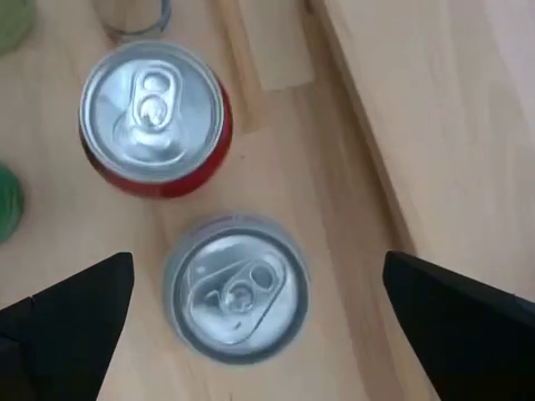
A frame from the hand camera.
[request] If the red can at pixel <155, 117> were knocked directly away from the pale can at pixel <236, 286>, would it slide toward the right or left edge of the picture?
[reply] Left
[request] If the gripper ignored the item closer to the image's bottom edge, which of the red can at pixel <155, 117> or the pale can at pixel <236, 286> would it pick?
[reply] The red can
[request] If a person described the pale can at pixel <236, 286> as being to the left of the red can at pixel <155, 117> here, did they make an error?
[reply] Yes
